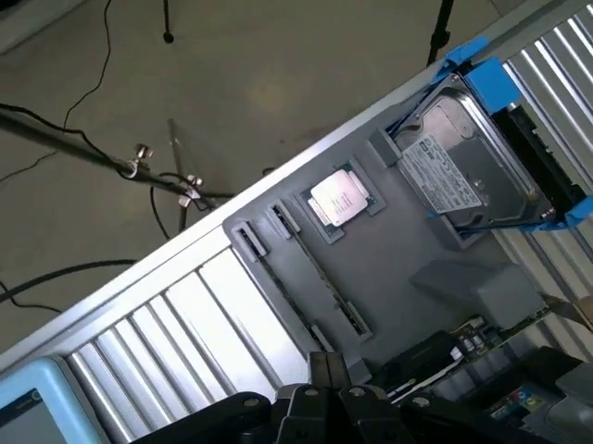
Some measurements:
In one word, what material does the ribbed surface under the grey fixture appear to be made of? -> Metal
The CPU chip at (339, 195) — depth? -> about 32.9cm
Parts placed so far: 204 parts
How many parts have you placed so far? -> I have placed 204 parts so far.
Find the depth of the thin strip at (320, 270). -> about 32.3cm
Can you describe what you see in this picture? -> A grey fixture holding a processor chip and a hard drive with blue fittings sits on a ribbed metal surface, with stands and cables on the floor beyond it.
